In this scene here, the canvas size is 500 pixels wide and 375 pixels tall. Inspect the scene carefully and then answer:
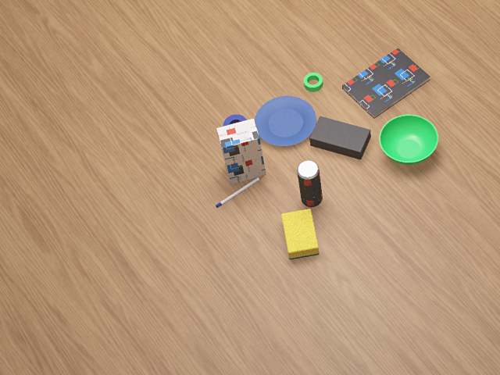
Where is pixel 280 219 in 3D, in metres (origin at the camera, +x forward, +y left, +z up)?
(2.864, -0.074, -0.079)

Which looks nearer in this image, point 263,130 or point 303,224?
point 303,224

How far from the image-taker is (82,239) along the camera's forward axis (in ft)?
9.512

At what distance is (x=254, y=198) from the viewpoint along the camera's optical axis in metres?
2.907

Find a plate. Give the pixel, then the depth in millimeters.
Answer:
(285, 120), 3020 millimeters

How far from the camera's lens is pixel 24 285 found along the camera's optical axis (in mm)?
2846

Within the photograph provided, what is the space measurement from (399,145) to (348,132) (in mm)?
132

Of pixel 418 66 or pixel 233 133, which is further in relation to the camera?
pixel 418 66

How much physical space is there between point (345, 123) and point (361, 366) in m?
0.649

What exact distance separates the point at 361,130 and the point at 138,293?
2.256 feet

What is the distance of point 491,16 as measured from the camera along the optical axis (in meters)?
3.134

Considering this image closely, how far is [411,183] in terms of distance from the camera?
287.7 centimetres

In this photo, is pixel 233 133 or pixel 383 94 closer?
pixel 233 133

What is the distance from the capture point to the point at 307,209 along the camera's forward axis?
9.282 feet

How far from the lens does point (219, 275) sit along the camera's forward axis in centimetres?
279.9

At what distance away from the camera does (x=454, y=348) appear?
2.629 m

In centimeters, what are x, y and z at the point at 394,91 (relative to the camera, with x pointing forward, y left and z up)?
(301.7, -37.3, 24.7)

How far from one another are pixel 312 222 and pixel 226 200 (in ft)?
0.765
